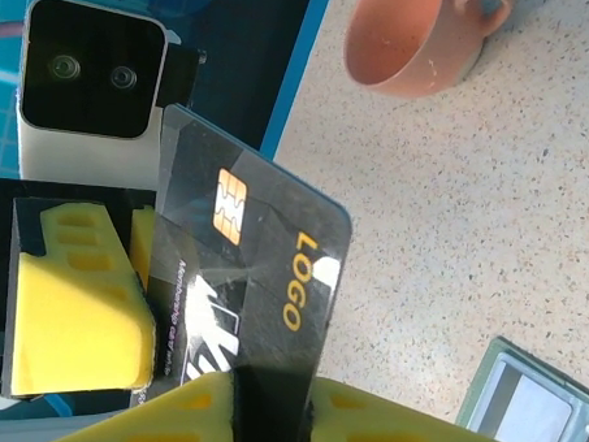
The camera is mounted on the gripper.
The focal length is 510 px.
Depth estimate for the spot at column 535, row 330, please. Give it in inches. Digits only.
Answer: 13.7
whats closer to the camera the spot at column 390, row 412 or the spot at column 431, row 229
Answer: spot at column 390, row 412
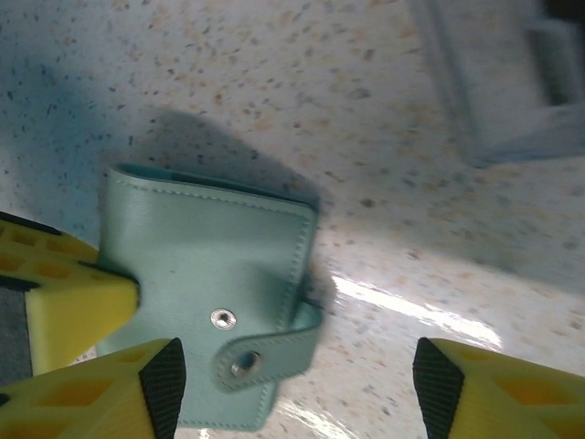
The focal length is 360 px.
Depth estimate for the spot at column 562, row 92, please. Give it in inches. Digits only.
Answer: 3.9
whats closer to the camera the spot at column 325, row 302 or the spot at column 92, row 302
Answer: spot at column 92, row 302
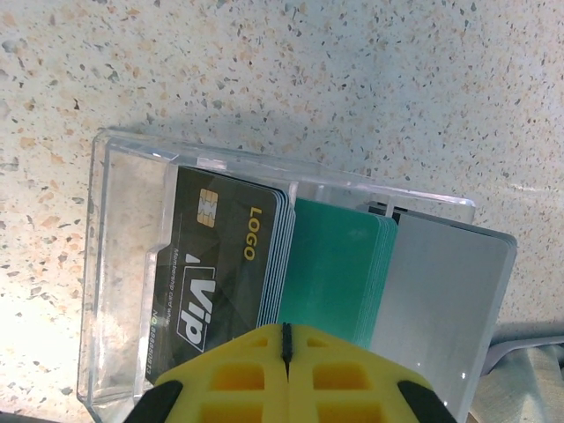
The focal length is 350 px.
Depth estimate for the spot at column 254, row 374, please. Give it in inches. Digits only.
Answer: 2.8
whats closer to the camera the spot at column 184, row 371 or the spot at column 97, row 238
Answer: spot at column 184, row 371
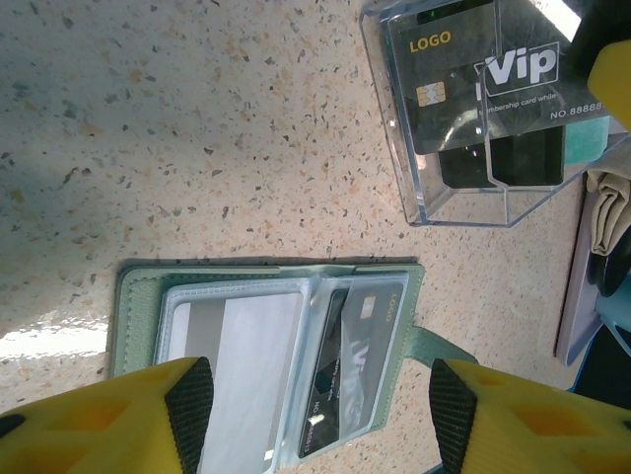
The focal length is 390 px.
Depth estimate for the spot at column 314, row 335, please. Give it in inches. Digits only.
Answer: 6.7
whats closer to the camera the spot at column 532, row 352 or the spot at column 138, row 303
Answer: spot at column 138, row 303
